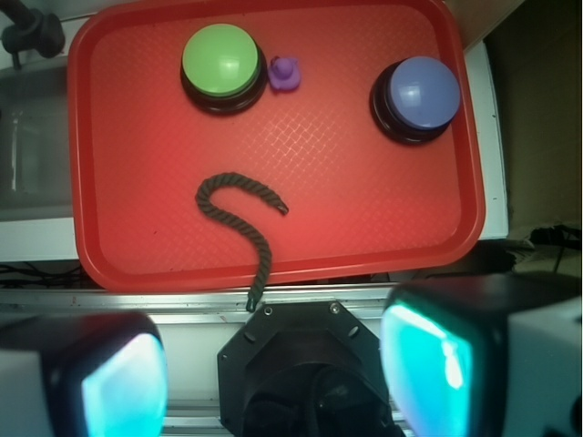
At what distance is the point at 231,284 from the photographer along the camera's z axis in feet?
0.94

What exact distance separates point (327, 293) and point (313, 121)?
0.17 m

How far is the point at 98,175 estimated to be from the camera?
0.29 metres

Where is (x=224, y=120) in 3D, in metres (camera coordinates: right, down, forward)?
(-0.052, -0.102, 0.299)

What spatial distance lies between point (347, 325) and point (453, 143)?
218 millimetres

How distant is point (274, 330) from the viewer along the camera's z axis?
259 millimetres

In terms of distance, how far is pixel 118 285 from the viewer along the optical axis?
0.28 metres

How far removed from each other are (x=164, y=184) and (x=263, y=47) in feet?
0.56

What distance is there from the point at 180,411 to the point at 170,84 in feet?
1.06

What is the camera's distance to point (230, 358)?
0.850ft

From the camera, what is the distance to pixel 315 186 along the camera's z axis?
300mm

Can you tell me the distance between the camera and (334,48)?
0.30 m

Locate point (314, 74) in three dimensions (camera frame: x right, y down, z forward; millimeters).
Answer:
(39, -152, 303)

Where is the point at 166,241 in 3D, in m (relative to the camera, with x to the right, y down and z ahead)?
(-0.109, 0.019, 0.295)

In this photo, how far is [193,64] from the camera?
265 millimetres

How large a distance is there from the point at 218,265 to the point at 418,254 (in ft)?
0.65

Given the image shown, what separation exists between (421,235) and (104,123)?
0.34m

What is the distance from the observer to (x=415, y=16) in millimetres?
311
